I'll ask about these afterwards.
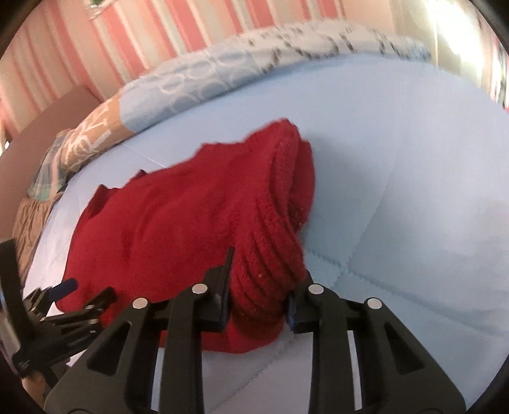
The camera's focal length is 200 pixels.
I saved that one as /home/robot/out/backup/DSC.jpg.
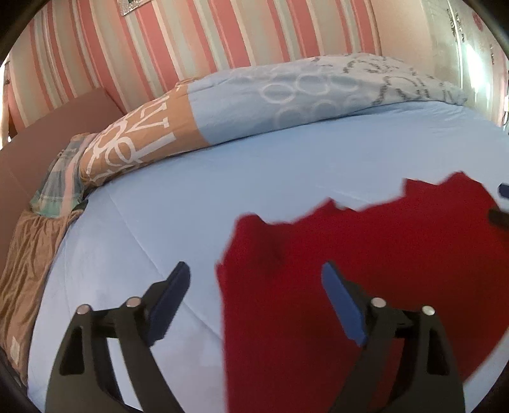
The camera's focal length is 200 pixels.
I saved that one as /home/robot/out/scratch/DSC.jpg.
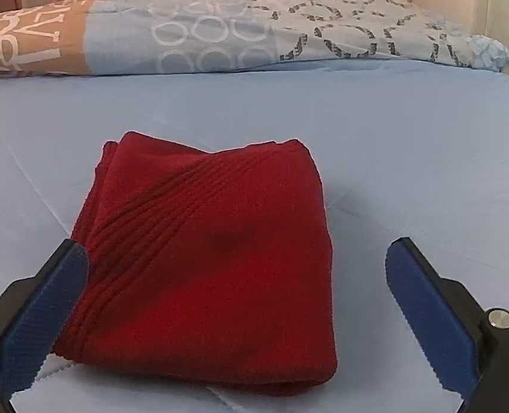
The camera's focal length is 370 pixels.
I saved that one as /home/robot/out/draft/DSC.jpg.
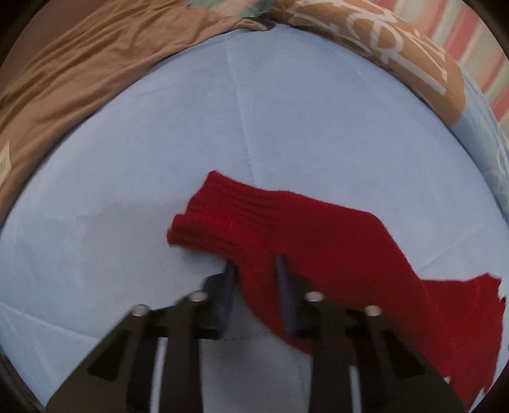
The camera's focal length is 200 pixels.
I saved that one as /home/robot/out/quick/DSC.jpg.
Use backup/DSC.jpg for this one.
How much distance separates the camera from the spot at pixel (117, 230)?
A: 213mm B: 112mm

A

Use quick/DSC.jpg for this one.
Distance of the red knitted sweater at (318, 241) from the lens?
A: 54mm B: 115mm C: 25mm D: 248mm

B

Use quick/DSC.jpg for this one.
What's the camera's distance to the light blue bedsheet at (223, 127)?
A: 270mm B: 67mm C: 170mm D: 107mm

C

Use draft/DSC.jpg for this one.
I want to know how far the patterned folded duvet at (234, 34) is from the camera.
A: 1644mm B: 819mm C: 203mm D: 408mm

B

